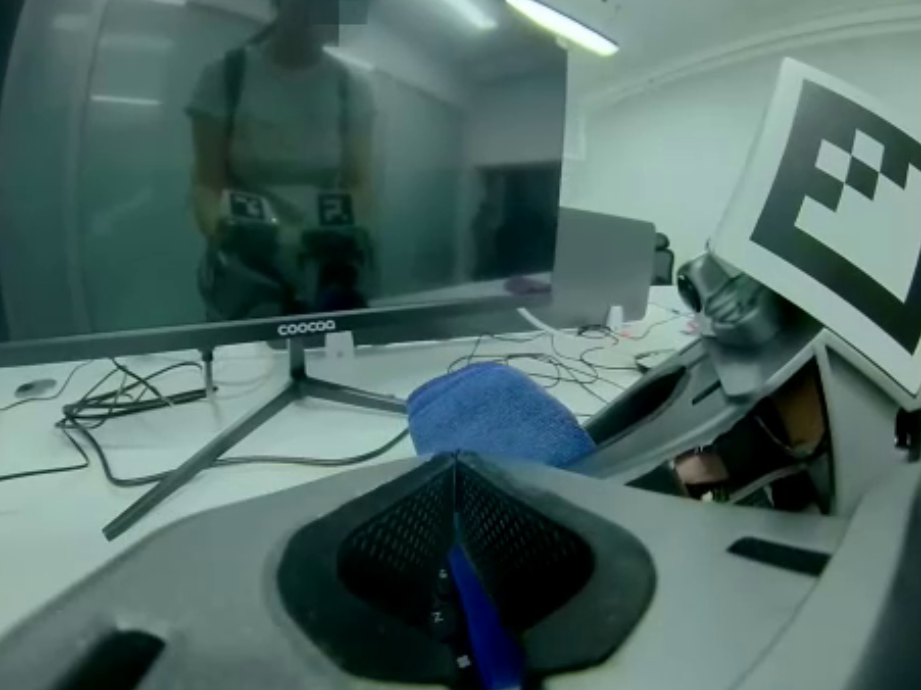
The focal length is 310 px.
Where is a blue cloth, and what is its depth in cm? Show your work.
Location: (491, 411)
Endpoints: (409, 404), (574, 419)
Apparent span = sqrt((574 - 409)**2 + (419 - 404)**2) = 166 px
Actual span ~ 8.5 cm
Distance from the camera = focal length * actual span / apparent span = 310 * 8.5 / 166 = 15.9 cm
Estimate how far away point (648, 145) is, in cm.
283.6
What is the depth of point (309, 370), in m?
0.38
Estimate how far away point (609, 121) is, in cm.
320.6
